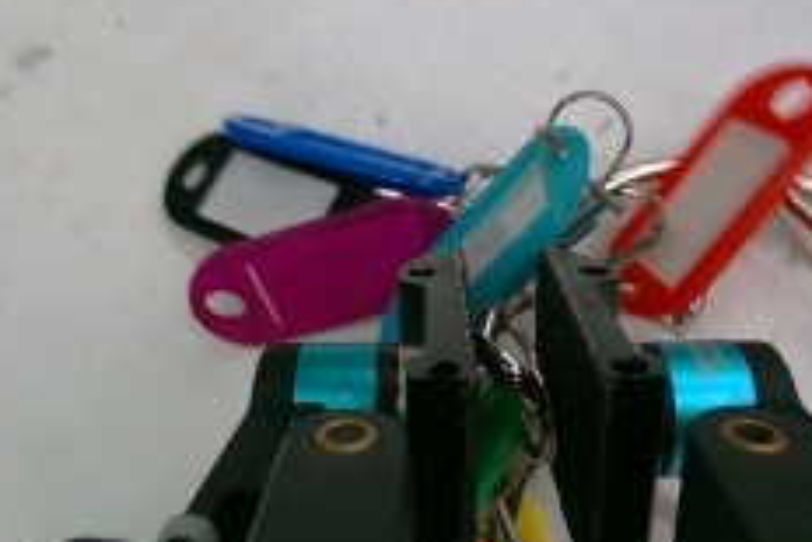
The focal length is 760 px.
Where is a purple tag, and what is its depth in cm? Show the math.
Location: (292, 281)
Edges: (308, 221), (339, 325)
Size in the image = sqrt((339 - 308)**2 + (325 - 221)**2) = 109 px
True size ~ 2.0 cm
Distance from the camera = focal length * true size / size in the image = 760 * 2.0 / 109 = 13.9 cm
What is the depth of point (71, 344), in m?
0.142
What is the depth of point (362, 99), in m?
0.159
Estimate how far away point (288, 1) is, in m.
0.172
